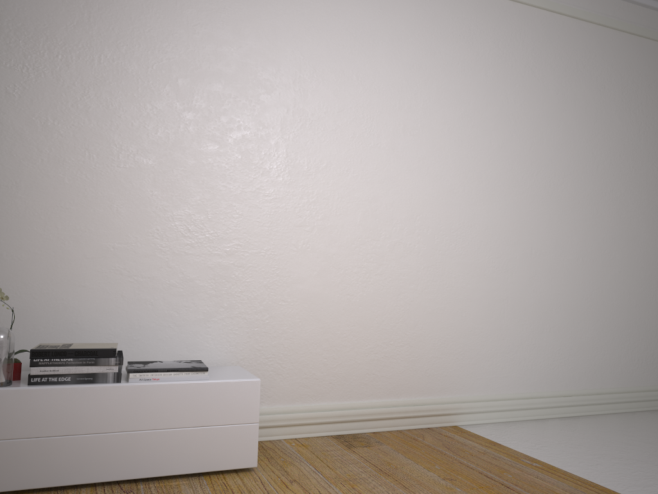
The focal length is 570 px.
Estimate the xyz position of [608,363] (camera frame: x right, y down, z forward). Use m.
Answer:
(1.89, 0.85, 4.19)

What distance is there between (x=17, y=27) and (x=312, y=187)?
168cm

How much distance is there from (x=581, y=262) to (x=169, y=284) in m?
2.87

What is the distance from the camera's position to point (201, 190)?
309cm

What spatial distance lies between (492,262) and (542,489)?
1.65 metres

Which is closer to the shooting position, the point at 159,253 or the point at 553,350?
the point at 159,253

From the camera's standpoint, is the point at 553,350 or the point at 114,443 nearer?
the point at 114,443

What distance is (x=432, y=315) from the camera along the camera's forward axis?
11.9 ft

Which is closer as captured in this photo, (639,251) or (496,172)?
(496,172)

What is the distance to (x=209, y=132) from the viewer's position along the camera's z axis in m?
3.12

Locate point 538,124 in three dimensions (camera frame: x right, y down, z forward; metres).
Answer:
(1.33, -0.88, 4.05)

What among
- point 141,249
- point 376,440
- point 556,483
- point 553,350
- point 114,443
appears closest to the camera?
point 114,443

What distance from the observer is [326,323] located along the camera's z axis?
333 cm

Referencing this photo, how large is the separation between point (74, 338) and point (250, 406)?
967 mm

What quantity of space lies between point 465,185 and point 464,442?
1616 millimetres

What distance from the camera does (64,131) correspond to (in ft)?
9.32

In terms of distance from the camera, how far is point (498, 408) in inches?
148

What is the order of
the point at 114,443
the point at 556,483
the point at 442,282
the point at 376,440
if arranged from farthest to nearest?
the point at 442,282 → the point at 376,440 → the point at 556,483 → the point at 114,443

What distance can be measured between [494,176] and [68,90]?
262 centimetres

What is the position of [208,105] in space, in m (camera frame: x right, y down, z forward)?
(-0.79, -0.78, 3.13)

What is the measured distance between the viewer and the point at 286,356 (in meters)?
3.23

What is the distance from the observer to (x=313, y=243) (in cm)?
333

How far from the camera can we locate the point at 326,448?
303cm
